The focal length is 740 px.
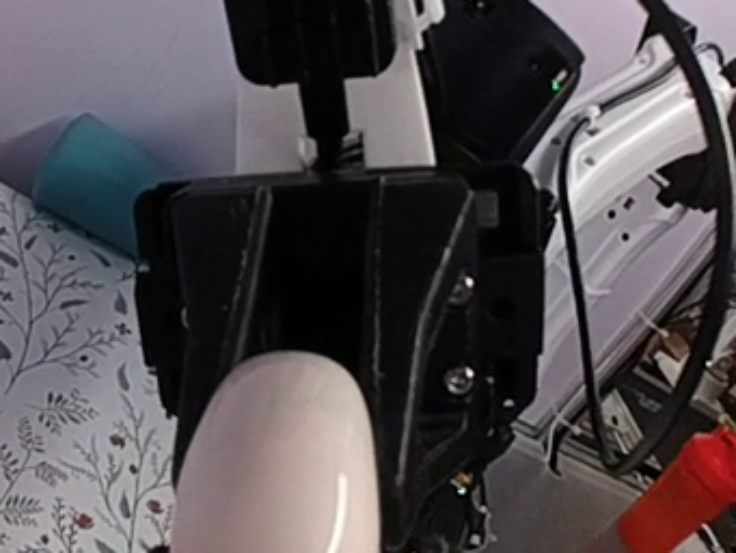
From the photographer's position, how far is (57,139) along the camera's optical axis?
24.40 inches

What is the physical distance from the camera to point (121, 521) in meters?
0.431

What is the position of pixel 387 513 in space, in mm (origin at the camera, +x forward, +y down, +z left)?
(105, 35, -3)

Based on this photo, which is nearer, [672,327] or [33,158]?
[33,158]

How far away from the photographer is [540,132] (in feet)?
0.809

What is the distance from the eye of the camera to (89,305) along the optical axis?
58.5 centimetres

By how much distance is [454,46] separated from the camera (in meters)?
0.232

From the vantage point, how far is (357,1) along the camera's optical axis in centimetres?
14.2

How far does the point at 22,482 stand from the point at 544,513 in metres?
0.534

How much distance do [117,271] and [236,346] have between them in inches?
22.31

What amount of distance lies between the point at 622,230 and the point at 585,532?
42.3 centimetres

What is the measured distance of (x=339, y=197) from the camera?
0.157m

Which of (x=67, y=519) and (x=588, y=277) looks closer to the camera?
(x=67, y=519)

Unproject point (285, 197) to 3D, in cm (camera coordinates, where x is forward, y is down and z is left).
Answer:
(15.8, -1.7, 1.8)

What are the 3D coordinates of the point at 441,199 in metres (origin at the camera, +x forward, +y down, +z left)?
(0.150, -0.016, -0.015)

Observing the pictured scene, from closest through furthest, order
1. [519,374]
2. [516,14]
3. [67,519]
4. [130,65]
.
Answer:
1. [519,374]
2. [516,14]
3. [67,519]
4. [130,65]

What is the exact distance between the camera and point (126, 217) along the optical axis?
65.1 cm

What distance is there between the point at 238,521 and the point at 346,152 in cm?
11.8

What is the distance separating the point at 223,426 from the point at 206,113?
0.637m

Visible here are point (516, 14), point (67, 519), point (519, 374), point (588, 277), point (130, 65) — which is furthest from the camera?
point (130, 65)

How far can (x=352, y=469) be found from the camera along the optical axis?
0.258 ft

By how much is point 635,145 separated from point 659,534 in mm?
579
